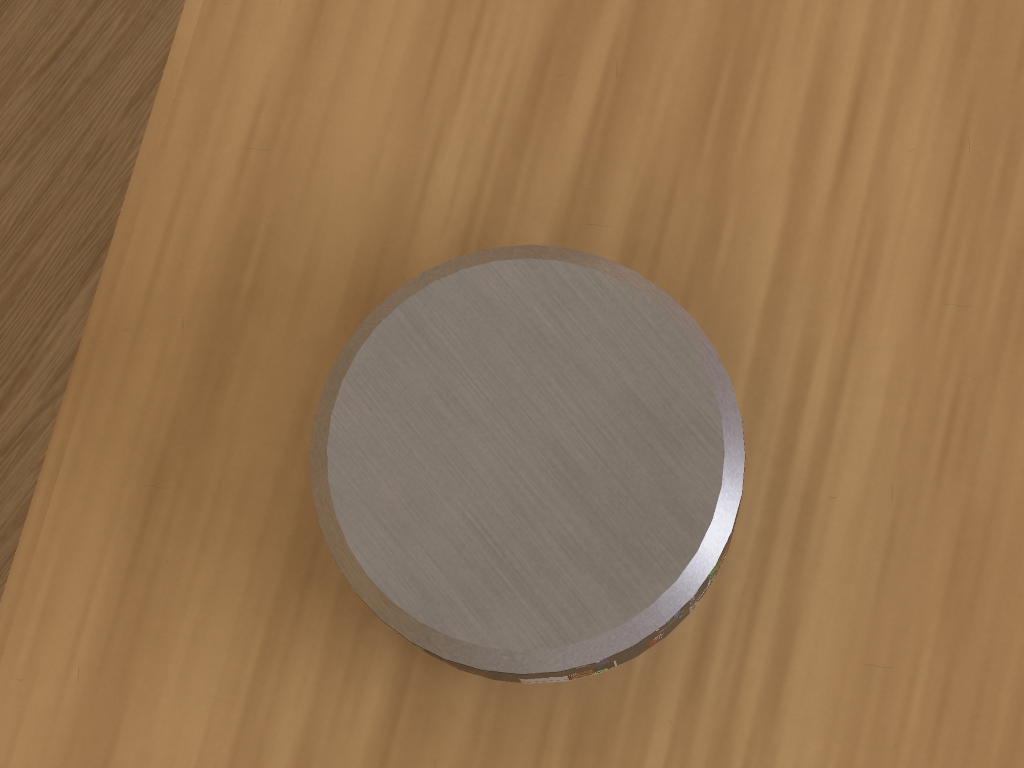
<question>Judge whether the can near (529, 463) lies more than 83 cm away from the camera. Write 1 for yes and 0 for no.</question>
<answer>0</answer>
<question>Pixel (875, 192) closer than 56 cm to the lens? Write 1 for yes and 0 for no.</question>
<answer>1</answer>
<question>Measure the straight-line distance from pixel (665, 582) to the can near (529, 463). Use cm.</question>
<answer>3.5</answer>
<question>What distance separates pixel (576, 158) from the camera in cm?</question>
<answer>43.0</answer>
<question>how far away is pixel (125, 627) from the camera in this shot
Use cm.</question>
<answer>41.6</answer>
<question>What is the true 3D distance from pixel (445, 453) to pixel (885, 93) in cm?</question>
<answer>12.9</answer>
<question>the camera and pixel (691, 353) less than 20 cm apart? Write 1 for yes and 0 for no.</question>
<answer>0</answer>
